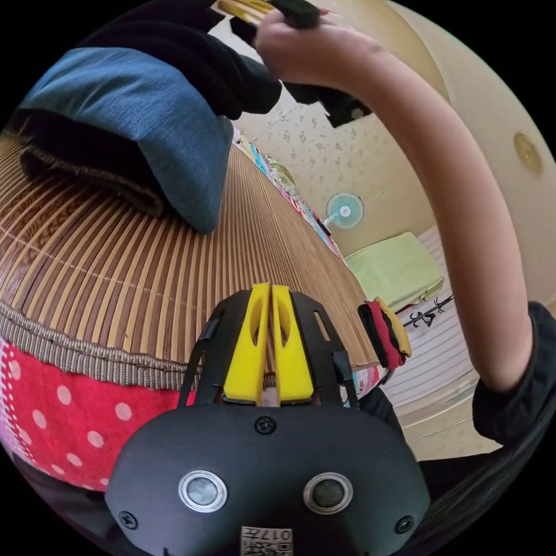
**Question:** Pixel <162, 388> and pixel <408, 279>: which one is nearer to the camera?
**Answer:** pixel <162, 388>

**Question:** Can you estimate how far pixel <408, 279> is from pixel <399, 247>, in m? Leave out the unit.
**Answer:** 0.57

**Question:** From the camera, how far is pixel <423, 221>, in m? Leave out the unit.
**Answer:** 2.30

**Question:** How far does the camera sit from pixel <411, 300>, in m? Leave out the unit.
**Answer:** 2.05

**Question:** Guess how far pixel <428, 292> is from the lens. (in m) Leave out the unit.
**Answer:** 1.99

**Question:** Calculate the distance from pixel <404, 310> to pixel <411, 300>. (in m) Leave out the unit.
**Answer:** 0.24

